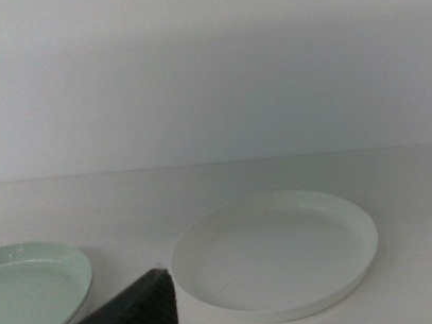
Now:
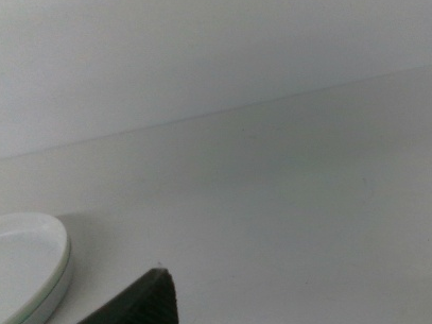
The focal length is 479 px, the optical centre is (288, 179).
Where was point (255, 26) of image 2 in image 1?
[291, 86]
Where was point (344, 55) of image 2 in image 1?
[373, 123]
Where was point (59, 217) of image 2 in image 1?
[81, 248]
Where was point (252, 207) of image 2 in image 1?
[272, 262]
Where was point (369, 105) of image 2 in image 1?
[394, 174]
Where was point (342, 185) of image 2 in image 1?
[363, 251]
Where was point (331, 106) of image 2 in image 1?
[356, 170]
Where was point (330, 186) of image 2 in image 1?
[351, 250]
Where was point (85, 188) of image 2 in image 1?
[109, 222]
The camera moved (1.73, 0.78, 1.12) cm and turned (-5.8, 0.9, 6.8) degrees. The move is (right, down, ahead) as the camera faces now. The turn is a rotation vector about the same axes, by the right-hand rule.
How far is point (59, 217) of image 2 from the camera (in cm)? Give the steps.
In image 1: (81, 248)
Lens distortion: small
Without the rotation = (81, 248) rotated by (5.8, -0.9, -6.8) degrees = (81, 224)
Disparity in x = 81 − 59 = 22 px
Pixels from centre = 81 − 288 = -207 px
Depth = (focal length × move right − pixels from centre × move ahead) ÷ disparity = (479 × 1.73 − (-207) × 1.12) ÷ 22 = (828.67 − (-231.84)) ÷ 22 = 1060.51 ÷ 22 = 48.2 cm
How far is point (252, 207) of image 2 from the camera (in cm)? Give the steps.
In image 1: (272, 262)
Lens distortion: small
Without the rotation = (272, 262) rotated by (5.8, -0.9, -6.8) degrees = (272, 215)
Disparity in x = 272 − 252 = 20 px
Pixels from centre = 272 − 288 = -16 px
Depth = (focal length × move right − pixels from centre × move ahead) ÷ disparity = (479 × 1.73 − (-16) × 1.12) ÷ 20 = (828.67 − (-17.92)) ÷ 20 = 846.59 ÷ 20 = 42.3 cm
